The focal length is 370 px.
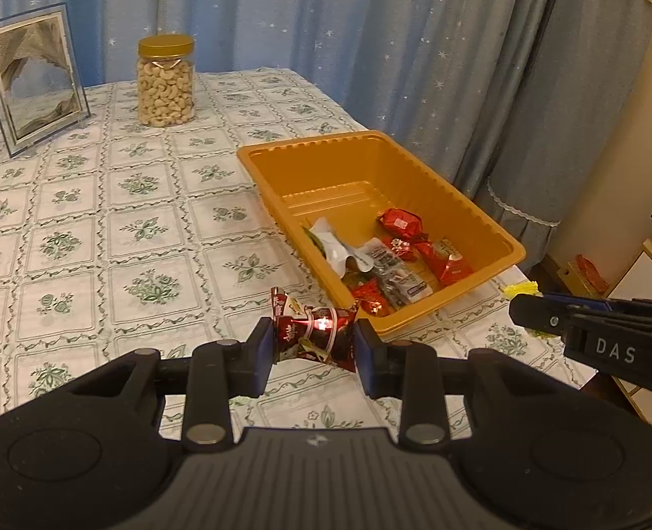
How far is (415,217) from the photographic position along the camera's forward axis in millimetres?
407

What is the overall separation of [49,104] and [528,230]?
1511 millimetres

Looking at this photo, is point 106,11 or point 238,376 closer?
point 238,376

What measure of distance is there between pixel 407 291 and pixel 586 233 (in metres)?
1.47

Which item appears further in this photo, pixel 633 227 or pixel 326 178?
pixel 633 227

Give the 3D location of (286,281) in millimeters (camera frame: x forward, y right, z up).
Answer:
(357, -38, -16)

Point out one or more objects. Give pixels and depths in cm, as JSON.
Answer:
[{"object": "orange plastic tray", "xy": [426, 169], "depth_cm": 43.2}, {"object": "patterned tablecloth", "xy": [75, 229], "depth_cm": 34.8}, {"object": "dark red wrapped candy", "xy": [313, 332], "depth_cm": 14.6}]

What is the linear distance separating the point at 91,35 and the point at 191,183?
1.843 ft

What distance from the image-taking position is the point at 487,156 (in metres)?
1.32

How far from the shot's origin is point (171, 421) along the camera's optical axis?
0.24 metres

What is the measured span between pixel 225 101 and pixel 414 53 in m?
0.72

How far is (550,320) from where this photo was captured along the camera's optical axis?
0.17m

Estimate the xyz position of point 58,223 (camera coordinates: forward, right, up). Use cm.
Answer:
(34.7, -30.5, 4.1)

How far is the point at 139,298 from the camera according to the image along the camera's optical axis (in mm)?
310

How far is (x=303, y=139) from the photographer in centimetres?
43.6

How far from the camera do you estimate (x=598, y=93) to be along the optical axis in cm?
89.7

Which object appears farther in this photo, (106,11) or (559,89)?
(559,89)

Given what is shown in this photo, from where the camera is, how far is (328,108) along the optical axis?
2.147ft
